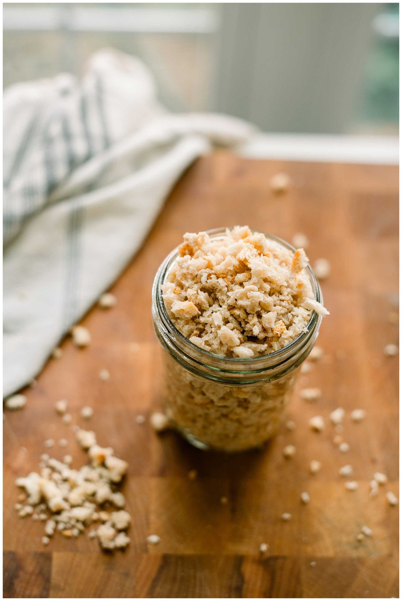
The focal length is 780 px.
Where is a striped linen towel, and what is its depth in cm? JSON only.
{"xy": [84, 193], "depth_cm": 50.2}
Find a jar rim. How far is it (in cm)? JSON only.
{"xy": [223, 359], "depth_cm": 34.8}
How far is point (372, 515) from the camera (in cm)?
42.6
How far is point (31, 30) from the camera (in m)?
0.635
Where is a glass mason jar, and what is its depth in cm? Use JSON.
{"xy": [226, 380], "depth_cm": 36.2}
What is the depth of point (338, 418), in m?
0.448
